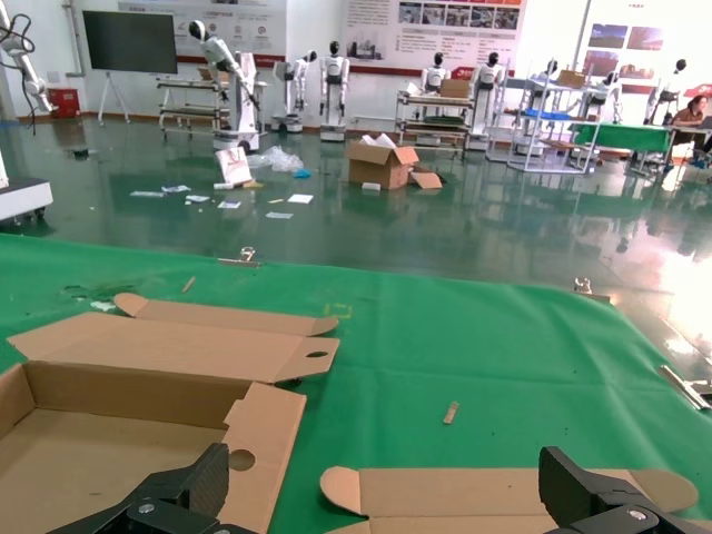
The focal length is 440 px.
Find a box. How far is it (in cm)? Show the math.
Location: (382, 166)
Opposite edges: (350, 163), (408, 168)
Span in pixels = sqrt((408 - 350)^2 + (168 - 163)^2) = 58 px
Real span: about 56.4 cm
Depth = focal length * real span / span in pixels = 440 * 56.4 / 58 = 427.9 cm
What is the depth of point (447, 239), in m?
3.090
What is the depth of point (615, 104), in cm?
484.5
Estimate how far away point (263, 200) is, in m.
3.628
